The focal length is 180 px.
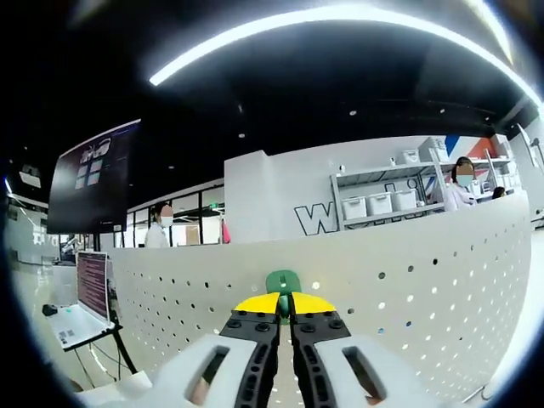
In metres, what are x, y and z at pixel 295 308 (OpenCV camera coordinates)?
(0.007, 0.054, 0.088)

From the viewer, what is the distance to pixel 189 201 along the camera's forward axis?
12.715 feet

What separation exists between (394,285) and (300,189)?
2641 mm

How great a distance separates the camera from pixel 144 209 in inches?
162.36

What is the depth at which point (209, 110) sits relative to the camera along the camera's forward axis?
1947mm

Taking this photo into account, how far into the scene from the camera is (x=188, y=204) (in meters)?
3.882

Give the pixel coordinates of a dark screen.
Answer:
(93, 187)

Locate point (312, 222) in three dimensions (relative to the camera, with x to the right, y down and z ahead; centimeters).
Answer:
(43.3, 18.9, 260.8)

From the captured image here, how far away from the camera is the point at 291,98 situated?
1.945 metres

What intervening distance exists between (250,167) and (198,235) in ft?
6.935

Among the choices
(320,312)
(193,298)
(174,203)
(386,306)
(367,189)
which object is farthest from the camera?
(174,203)

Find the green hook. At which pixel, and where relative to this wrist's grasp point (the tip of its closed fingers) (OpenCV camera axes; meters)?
[281,282], offset (-0.012, -0.003, -0.006)

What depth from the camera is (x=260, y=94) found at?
185.2cm

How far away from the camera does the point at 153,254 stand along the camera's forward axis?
175 millimetres

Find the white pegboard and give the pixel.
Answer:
(408, 297)

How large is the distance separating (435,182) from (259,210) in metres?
2.779

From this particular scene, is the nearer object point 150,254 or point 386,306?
point 386,306

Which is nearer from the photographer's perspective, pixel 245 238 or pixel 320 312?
pixel 320 312

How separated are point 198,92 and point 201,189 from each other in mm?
2463

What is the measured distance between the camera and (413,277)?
108 millimetres
